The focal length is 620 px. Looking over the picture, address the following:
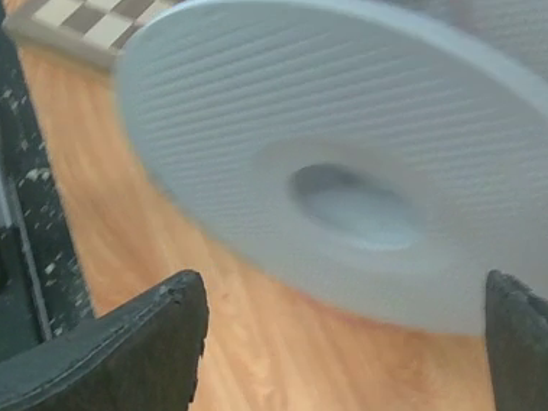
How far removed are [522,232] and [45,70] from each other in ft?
1.55

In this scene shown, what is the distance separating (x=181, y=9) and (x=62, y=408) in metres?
0.13

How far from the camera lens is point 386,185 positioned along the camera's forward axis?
207mm

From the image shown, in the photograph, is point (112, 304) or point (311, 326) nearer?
point (311, 326)

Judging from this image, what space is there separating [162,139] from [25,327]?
240 millimetres

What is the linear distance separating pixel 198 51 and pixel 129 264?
27.1 centimetres

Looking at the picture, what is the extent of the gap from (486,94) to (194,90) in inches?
3.82

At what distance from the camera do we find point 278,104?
0.640 feet

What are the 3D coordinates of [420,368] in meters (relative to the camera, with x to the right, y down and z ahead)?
(0.086, 0.095, 0.352)

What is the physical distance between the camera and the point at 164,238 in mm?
442

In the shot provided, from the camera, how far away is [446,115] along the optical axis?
165 millimetres

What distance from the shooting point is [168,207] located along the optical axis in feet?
1.49

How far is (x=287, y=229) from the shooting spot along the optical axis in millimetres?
269

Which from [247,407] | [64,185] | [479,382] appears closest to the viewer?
[479,382]

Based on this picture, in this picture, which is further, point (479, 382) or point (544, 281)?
point (479, 382)

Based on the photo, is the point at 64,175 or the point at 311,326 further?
the point at 64,175

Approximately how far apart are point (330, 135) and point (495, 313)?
91 mm

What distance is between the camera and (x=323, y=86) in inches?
7.01

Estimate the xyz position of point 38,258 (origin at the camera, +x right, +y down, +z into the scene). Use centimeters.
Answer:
(-16.8, 3.9, 47.8)

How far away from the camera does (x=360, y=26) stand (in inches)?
6.08

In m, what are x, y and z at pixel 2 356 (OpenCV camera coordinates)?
(-0.170, 0.096, 0.418)

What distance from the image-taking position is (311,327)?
1.250ft

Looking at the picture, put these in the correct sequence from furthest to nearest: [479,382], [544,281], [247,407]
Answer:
[247,407], [479,382], [544,281]
